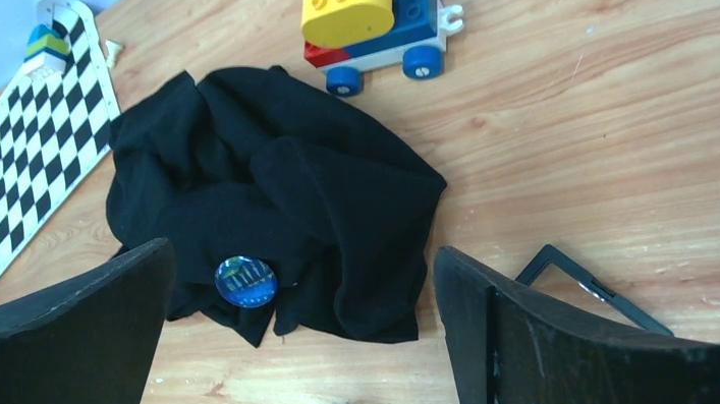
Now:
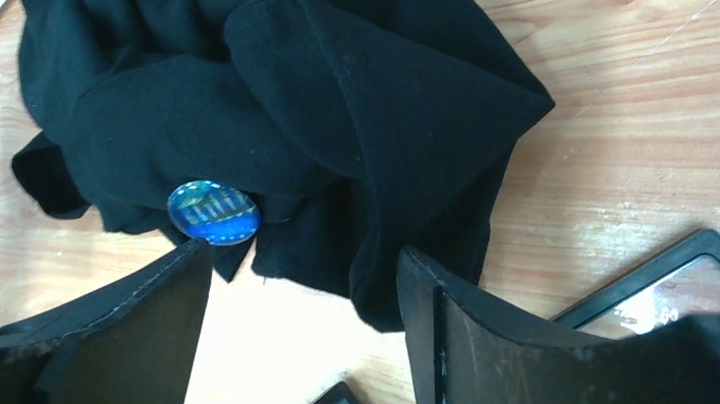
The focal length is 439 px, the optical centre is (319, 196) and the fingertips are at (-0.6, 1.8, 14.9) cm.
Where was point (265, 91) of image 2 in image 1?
[275, 194]
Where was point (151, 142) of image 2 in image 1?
[205, 235]
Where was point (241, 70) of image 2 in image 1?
[261, 185]
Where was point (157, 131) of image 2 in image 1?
[209, 227]
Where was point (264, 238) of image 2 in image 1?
[281, 303]
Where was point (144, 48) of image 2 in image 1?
[199, 181]
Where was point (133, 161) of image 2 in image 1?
[193, 250]
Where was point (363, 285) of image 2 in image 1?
[347, 314]
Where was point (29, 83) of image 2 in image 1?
[116, 215]
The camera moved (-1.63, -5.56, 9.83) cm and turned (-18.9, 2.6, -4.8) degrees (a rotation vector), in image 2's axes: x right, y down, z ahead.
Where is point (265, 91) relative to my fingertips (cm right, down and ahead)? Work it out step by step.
Match in image 1: (275, 194)
Lens distortion: small
Corrected for the turn = (275, 194) rotated by (18.9, -2.6, 4.8) degrees = (258, 38)
Parallax in y = 38 - 91 = -53 px
Pixels from centre = 38 - 196 = -158 px
Depth = (focal length × move down - pixels from centre × move ahead) / parallax = (439 × (-5.56) - (-158) × 9.83) / (-53) = (-2440.84 - (-1553.14)) / (-53) = -887.7 / (-53) = 16.7 cm
Right of the camera = (x - centre x) × depth / focal length = (265 - 319) × 16.7 / 439 = -2.1 cm
Down from the camera = (y - centre y) × depth / focal length = (91 - 196) × 16.7 / 439 = -4.0 cm
Offset = (right, down, depth) - fingertips = (-2.1, -4.0, 16.7) - (-0.6, 1.8, 14.9) = (-1.5, -5.8, 1.8) cm
Between the fingers? no
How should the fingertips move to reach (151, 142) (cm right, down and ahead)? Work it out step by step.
Match in image 1: (205, 235)
Lens distortion: small
Corrected for the turn = (205, 235) rotated by (18.9, -2.6, 4.8) degrees = (183, 76)
Parallax in y = 76 - 142 = -66 px
Pixels from centre = 76 - 196 = -120 px
Depth = (focal length × move down - pixels from centre × move ahead) / parallax = (439 × (-5.56) - (-120) × 9.83) / (-66) = (-2440.84 - (-1179.6)) / (-66) = -1261.24 / (-66) = 19.1 cm
Right of the camera = (x - centre x) × depth / focal length = (151 - 319) × 19.1 / 439 = -7.3 cm
Down from the camera = (y - centre y) × depth / focal length = (142 - 196) × 19.1 / 439 = -2.3 cm
Offset = (right, down, depth) - fingertips = (-7.3, -2.3, 19.1) - (-0.6, 1.8, 14.9) = (-6.7, -4.1, 4.2) cm
Between the fingers? no
